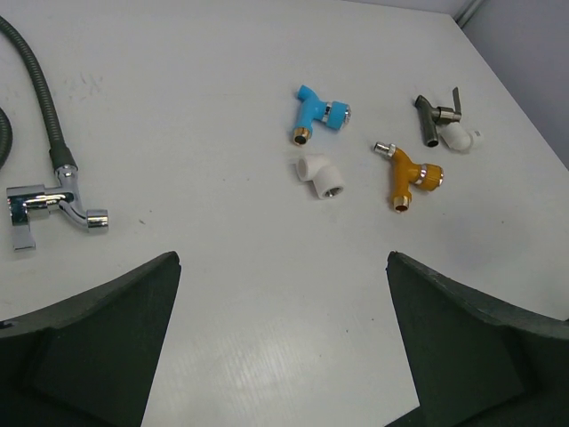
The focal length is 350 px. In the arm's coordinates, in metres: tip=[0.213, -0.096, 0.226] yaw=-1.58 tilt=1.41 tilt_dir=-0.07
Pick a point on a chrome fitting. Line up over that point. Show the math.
Chrome fitting: at (53, 200)
Spot straight below the gripper: (207, 344)
Offset right in the image ≈ -0.158 m
Offset up in the image ≈ 0.116 m
Image right, in the arm's axes = (cos(yaw), sin(yaw)) = (cos(-1.58), sin(-1.58)) = (-0.009, -1.000)
Image up, in the arm's axes = (-sin(yaw), cos(yaw)) = (1.000, -0.009)
Move = offset right × image right + offset up × image up = -0.158 × (-0.009, -1.000) + 0.116 × (1.000, -0.009) = (0.117, 0.157) m
Goal = tip + move = (0.213, -0.096) + (0.117, 0.157) = (0.330, 0.061) m
Distance to move = √(0.117² + 0.157²) = 0.196 m
Lined up already (within 0.02 m)? 0.196 ≥ 0.02, so no
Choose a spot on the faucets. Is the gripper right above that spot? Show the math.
Faucets: at (310, 112)
Spot straight below the gripper: (207, 344)
Offset right in the image ≈ 0.107 m
Offset up in the image ≈ 0.316 m
Image right, in the arm's axes = (cos(yaw), sin(yaw)) = (cos(-1.58), sin(-1.58)) = (-0.009, -1.000)
Image up, in the arm's axes = (-sin(yaw), cos(yaw)) = (1.000, -0.009)
Move = offset right × image right + offset up × image up = 0.107 × (-0.009, -1.000) + 0.316 × (1.000, -0.009) = (0.315, -0.110) m
Goal = tip + move = (0.213, -0.096) + (0.315, -0.110) = (0.528, -0.206) m
Distance to move = √(0.315² + (-0.110)²) = 0.334 m
Lined up (within 0.02 m)? 0.334 ≥ 0.02, so no
